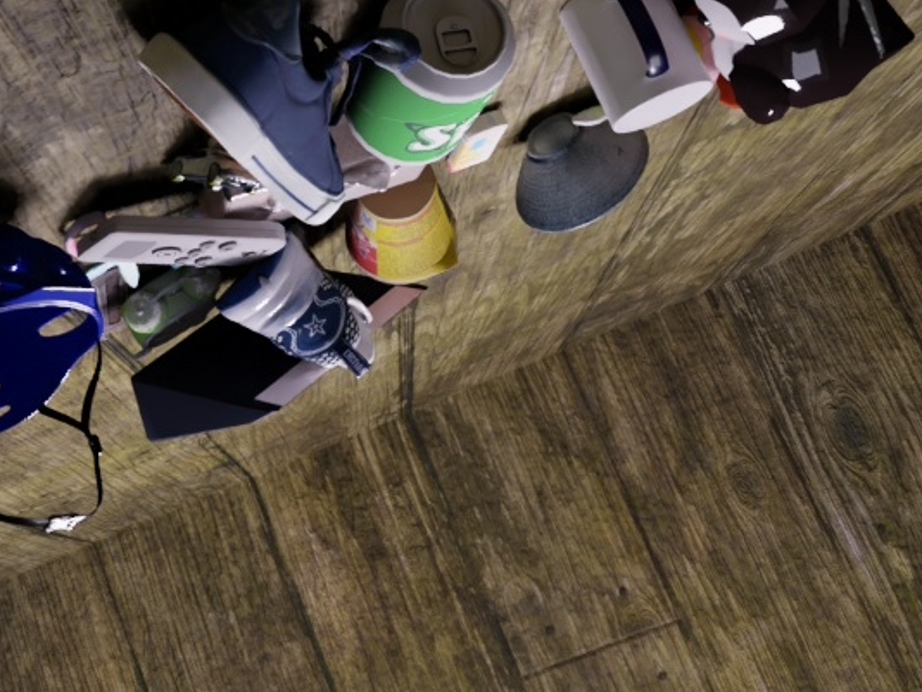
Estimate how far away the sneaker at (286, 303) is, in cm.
136.1
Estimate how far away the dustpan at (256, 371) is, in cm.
148.5
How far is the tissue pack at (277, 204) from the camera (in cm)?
121.6
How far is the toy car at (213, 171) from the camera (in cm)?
112.0
